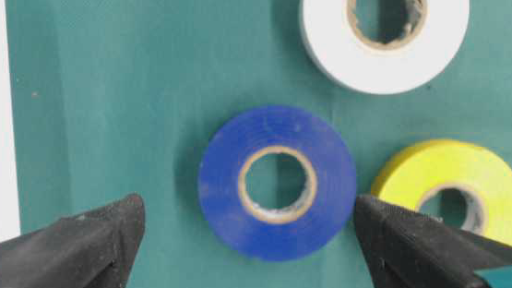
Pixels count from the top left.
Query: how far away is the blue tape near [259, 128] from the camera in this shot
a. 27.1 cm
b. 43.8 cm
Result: a
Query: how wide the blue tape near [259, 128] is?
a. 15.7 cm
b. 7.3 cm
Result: b
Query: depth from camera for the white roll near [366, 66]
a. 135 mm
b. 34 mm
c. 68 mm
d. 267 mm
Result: d
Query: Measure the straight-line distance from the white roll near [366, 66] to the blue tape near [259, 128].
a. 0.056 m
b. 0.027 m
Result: a
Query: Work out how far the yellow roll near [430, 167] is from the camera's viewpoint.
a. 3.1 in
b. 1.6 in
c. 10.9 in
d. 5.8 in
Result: c
